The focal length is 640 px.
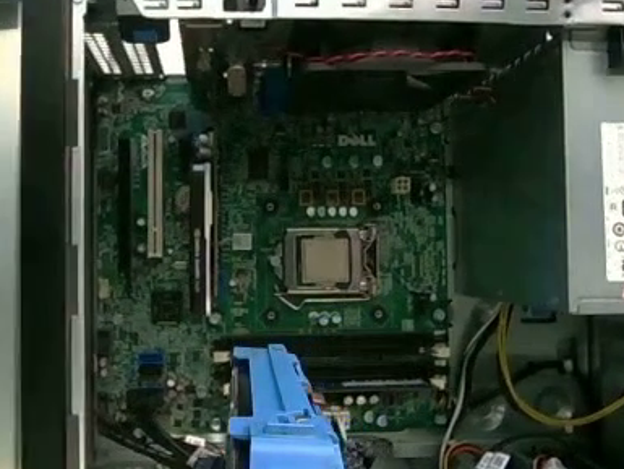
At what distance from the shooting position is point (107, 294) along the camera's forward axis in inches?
16.57

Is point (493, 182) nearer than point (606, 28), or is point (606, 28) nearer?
point (606, 28)

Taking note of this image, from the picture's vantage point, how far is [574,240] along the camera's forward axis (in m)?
0.326

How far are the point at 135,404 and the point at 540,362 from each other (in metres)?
0.288

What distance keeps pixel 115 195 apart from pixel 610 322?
0.352m

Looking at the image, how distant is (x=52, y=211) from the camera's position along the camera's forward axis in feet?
0.896

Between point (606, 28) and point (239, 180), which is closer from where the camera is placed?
point (606, 28)

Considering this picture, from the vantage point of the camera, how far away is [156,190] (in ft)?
1.385

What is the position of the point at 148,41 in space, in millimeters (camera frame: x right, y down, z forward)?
(-83, -97, 315)

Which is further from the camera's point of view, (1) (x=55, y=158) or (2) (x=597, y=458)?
(2) (x=597, y=458)

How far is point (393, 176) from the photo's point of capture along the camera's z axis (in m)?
0.459

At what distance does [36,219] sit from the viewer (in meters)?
0.271

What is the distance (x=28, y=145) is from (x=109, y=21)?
76mm

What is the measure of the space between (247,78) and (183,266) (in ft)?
0.441

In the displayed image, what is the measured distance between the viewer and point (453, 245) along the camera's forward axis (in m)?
0.469

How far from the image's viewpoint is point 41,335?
0.886ft

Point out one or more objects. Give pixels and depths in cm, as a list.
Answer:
- blue rail [289,458]: 12.8 cm

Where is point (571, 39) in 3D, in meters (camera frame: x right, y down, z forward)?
(0.126, -0.096, 0.328)
